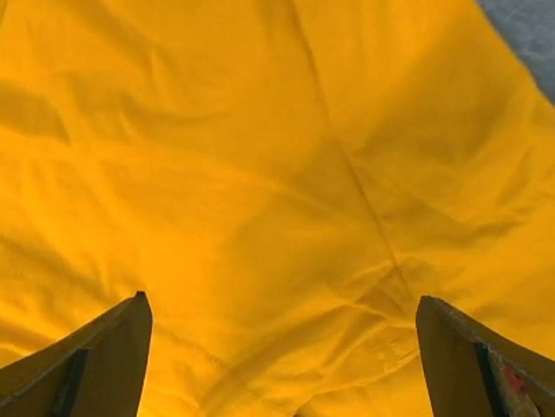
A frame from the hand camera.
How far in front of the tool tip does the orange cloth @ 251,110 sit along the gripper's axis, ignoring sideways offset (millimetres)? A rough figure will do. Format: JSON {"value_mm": 69}
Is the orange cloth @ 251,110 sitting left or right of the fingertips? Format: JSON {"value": "left"}
